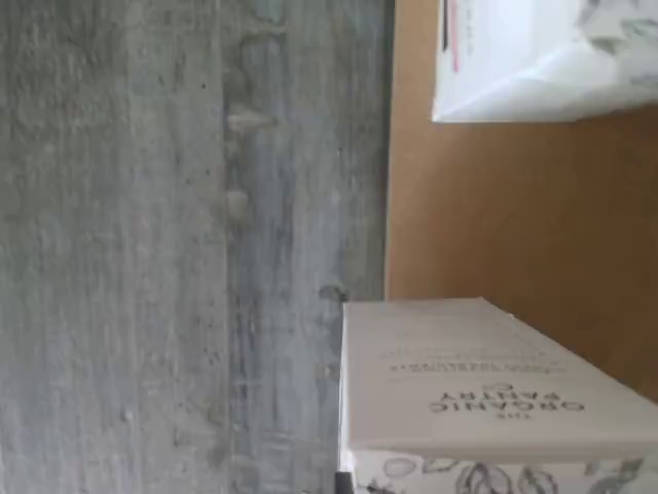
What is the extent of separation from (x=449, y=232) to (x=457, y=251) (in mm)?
10

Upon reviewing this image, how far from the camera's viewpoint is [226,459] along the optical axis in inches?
15.60

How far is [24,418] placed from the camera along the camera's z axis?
0.389 m

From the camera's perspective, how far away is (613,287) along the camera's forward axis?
308 mm

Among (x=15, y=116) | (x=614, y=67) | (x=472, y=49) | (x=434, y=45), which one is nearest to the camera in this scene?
(x=614, y=67)

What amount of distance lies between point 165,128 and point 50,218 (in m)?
0.087

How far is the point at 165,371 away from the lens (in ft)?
1.267

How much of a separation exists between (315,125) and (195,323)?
0.463 ft

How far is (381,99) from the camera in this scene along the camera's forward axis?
367 millimetres

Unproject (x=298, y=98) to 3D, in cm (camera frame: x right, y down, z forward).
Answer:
(-2.3, -9.4, 36.6)

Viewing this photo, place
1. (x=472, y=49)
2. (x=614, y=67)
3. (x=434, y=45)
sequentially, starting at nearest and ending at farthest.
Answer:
1. (x=614, y=67)
2. (x=472, y=49)
3. (x=434, y=45)

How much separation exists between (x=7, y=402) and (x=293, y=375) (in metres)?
0.178

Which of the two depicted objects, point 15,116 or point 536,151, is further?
point 15,116

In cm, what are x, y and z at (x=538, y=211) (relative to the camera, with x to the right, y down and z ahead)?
(9.8, -2.3, 30.4)

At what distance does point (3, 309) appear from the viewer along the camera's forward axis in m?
0.378

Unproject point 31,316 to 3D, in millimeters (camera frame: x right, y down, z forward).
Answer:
(-186, 35, 379)

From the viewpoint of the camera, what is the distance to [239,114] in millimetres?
366

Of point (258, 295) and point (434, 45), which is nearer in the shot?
point (434, 45)

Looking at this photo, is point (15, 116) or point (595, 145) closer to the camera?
point (595, 145)

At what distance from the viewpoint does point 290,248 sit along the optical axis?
37.8cm

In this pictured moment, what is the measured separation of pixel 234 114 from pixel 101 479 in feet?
0.797

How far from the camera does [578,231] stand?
1.000ft

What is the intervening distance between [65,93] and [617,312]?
32.4cm
